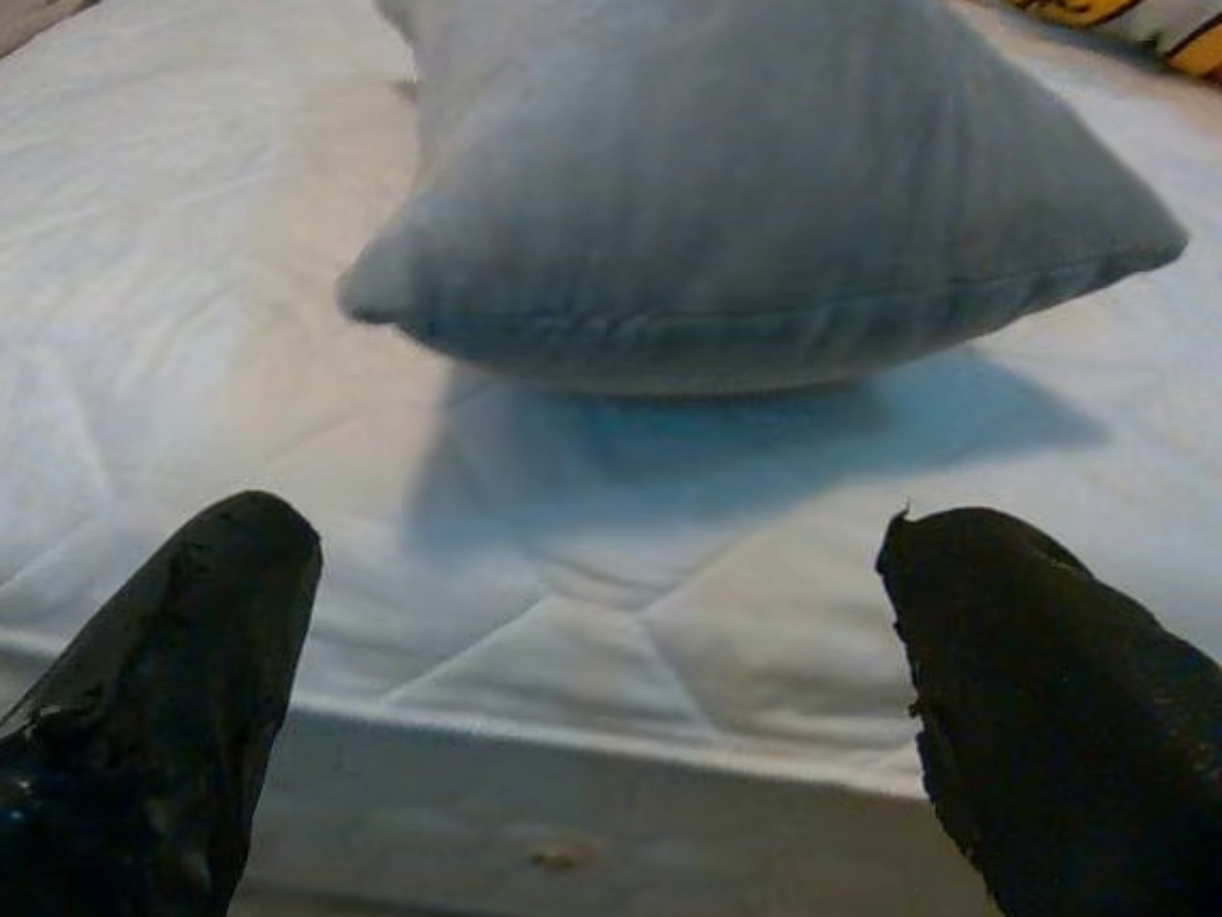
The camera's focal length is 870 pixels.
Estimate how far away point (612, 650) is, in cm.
32.1
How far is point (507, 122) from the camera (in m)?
0.253
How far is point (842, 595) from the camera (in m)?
0.315
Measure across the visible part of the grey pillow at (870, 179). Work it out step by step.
Physical size ≈ 22.6 cm
Endpoints: (417, 179), (1135, 179)
Size in pixels = 1135 - 417 = 718 px
